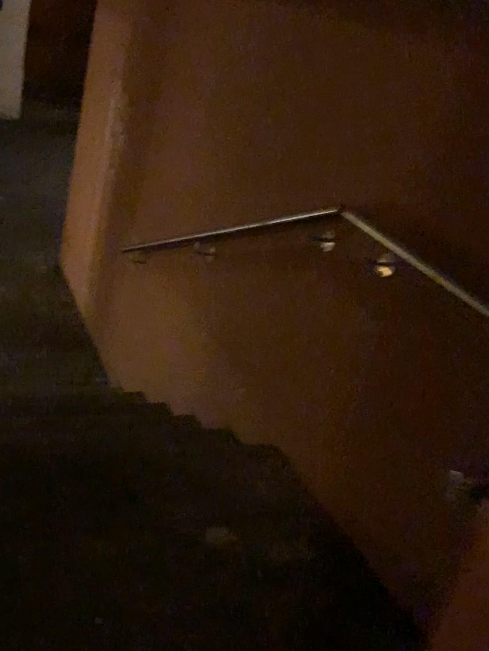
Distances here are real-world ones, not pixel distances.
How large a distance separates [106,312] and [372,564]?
278cm

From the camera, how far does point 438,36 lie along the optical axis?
1915 millimetres

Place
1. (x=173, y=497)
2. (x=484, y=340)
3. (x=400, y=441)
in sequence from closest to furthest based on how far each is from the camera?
1. (x=484, y=340)
2. (x=400, y=441)
3. (x=173, y=497)

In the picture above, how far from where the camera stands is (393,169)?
2063mm

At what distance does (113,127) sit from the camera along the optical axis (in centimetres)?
458

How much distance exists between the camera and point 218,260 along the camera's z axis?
3.09 meters

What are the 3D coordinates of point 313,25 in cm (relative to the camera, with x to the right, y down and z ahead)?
(23, -101, 247)

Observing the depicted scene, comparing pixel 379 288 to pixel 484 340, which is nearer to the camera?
pixel 484 340

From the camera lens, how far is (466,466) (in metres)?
1.69

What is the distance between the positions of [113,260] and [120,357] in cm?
60

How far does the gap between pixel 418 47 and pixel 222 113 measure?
1.29 metres

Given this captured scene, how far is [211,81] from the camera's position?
10.7 feet

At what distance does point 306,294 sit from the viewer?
2454mm

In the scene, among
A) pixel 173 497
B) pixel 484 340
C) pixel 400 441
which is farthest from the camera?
pixel 173 497

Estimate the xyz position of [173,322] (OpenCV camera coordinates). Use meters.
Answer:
(-0.34, -0.01, 3.51)

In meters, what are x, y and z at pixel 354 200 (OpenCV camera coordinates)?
(0.33, -0.37, 2.24)

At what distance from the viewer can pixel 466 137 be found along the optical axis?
5.91ft

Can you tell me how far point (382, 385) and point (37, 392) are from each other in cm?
207

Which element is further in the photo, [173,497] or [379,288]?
[173,497]

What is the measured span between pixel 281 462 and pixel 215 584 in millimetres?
678

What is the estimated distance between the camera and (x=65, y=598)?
175 centimetres

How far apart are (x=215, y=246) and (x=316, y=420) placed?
3.41ft
